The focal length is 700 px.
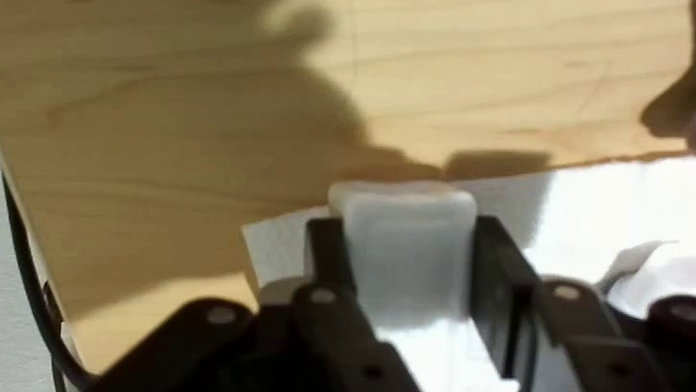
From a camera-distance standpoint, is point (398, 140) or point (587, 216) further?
point (587, 216)

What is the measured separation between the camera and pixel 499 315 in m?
0.146

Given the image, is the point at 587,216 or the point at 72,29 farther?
the point at 587,216

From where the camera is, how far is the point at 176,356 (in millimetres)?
105

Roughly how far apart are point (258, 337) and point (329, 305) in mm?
14

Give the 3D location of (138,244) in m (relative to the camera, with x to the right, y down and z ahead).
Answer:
(-0.058, 0.013, 0.188)

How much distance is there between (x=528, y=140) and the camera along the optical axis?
169mm

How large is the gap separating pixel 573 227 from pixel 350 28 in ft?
0.290

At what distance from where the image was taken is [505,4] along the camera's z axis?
0.140m

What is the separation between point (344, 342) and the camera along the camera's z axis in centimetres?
10.6

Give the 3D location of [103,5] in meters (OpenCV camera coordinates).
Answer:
(-0.047, -0.037, 0.130)

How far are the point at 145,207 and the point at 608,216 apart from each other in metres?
0.120

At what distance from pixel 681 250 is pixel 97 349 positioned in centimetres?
18.1

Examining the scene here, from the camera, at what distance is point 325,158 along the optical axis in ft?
0.552

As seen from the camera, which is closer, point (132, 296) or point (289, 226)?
point (289, 226)

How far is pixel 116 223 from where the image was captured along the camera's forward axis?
180 millimetres

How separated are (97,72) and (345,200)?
6.1 centimetres

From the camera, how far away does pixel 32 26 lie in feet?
0.434

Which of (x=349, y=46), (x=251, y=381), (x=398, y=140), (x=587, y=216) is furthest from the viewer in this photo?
(x=587, y=216)

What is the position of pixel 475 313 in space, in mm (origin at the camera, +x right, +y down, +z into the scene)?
(29, 27, 164)

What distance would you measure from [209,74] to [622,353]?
0.304 feet

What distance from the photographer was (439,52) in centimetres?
14.7

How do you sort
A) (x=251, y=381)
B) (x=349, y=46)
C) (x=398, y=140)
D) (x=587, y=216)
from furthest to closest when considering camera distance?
(x=587, y=216), (x=398, y=140), (x=349, y=46), (x=251, y=381)
